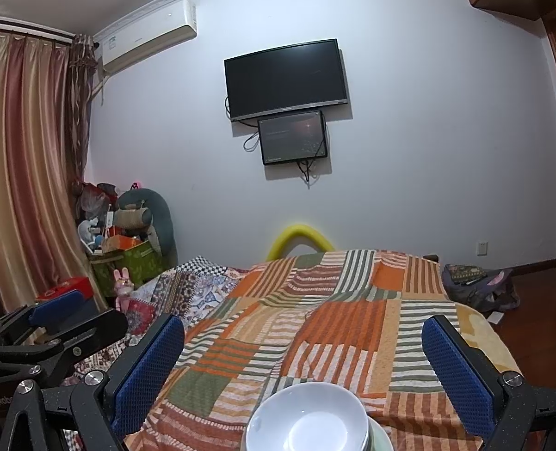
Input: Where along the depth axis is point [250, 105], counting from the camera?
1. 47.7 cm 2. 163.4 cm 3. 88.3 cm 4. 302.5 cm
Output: 2
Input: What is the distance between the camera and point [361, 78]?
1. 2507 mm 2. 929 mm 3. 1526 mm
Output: 3
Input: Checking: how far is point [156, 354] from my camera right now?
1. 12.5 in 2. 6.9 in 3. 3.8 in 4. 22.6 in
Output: 3
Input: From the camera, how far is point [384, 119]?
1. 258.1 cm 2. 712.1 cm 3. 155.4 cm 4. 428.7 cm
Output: 3
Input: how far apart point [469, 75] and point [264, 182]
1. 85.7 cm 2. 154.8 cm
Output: 2
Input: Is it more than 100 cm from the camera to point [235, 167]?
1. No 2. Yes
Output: 2
